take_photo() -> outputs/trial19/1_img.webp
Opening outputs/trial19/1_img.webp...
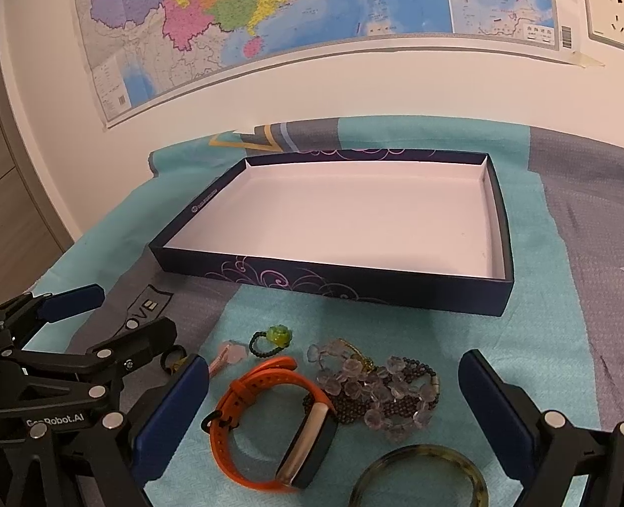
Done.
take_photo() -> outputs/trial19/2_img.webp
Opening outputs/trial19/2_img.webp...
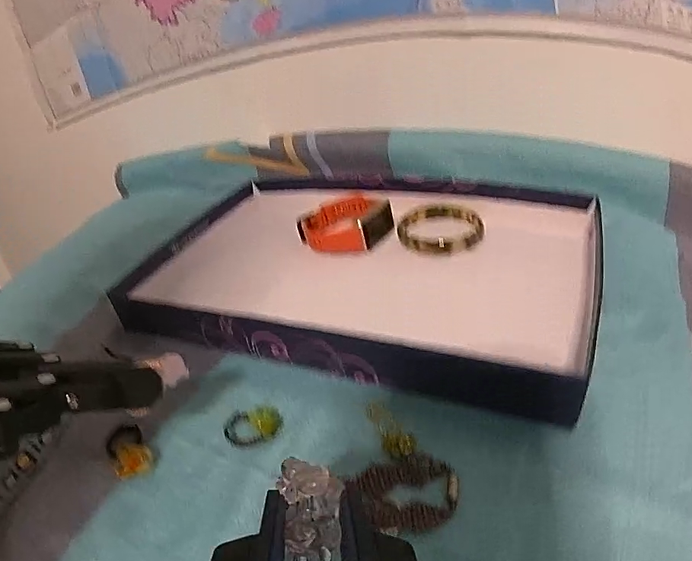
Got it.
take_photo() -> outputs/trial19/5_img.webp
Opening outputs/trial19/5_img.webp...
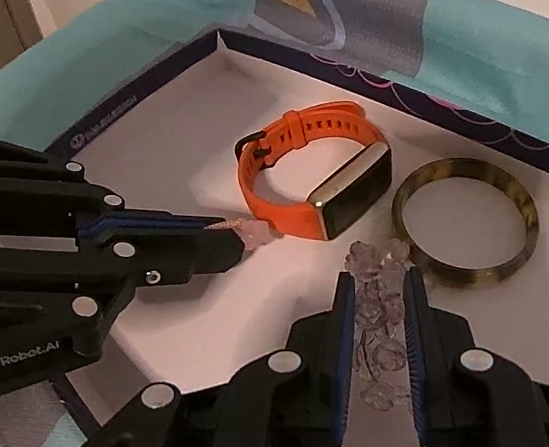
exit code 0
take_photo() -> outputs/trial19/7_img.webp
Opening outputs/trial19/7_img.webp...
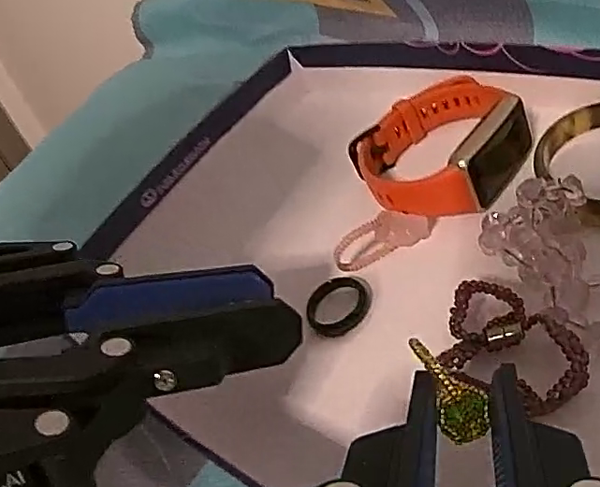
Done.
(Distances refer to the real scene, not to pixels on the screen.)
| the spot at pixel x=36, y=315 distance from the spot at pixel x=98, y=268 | 2.4 centimeters |
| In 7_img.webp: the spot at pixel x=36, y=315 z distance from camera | 15.5 centimeters |
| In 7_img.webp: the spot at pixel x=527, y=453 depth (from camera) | 8.3 centimeters |
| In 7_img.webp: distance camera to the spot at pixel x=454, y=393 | 12.3 centimeters |
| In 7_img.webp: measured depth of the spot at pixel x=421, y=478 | 8.4 centimeters |
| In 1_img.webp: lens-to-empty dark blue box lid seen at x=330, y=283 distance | 19.7 centimeters |
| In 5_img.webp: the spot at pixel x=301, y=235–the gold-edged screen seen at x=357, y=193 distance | 2.8 centimeters |
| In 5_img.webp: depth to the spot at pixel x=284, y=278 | 16.2 centimeters |
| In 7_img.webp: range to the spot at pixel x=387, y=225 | 20.3 centimeters |
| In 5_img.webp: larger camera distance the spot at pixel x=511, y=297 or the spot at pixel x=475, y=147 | the spot at pixel x=475, y=147 |
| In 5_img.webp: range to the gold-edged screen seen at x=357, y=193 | 15.8 centimeters |
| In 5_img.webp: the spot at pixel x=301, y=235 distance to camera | 16.6 centimeters |
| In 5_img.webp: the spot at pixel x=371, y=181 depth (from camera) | 15.9 centimeters |
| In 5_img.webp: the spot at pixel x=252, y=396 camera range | 7.4 centimeters |
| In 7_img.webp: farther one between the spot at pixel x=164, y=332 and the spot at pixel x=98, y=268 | the spot at pixel x=98, y=268 |
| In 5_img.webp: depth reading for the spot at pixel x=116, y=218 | 13.7 centimeters |
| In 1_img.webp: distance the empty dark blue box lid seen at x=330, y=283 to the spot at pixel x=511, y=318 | 12.0 centimeters |
